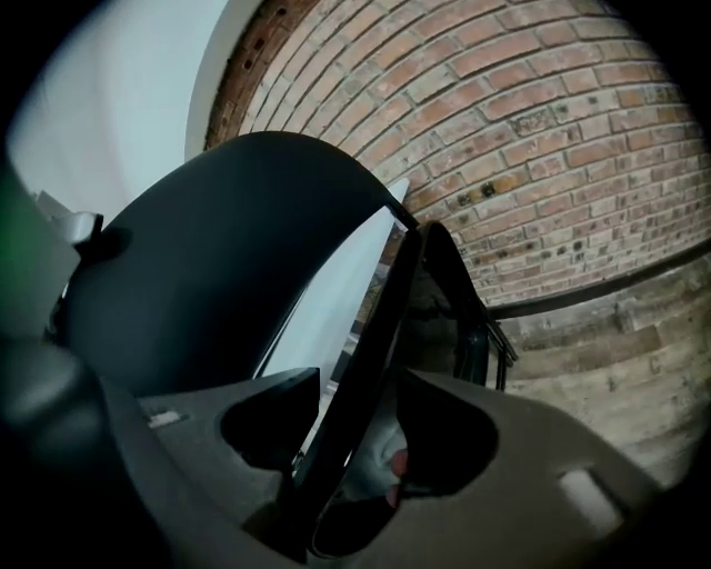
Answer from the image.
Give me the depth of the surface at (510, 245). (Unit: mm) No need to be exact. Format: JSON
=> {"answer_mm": 420}
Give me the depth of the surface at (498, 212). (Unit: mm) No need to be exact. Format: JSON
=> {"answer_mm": 372}
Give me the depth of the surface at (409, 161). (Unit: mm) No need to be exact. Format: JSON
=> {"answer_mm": 373}
